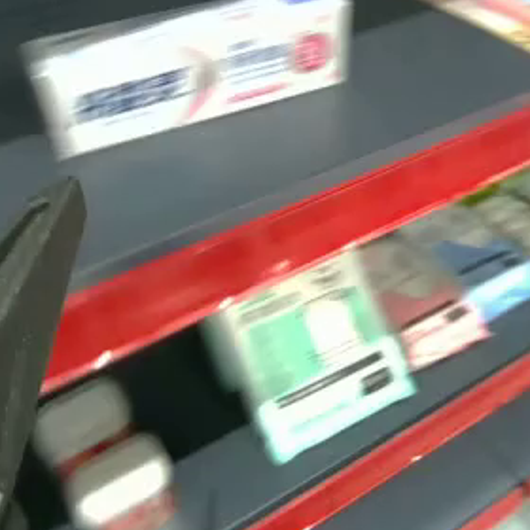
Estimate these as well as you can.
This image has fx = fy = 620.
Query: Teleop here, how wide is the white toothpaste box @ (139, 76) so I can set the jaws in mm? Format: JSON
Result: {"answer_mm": 68}
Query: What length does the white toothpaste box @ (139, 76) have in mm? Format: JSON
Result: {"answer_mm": 201}
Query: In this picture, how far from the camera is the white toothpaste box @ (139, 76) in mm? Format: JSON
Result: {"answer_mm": 370}
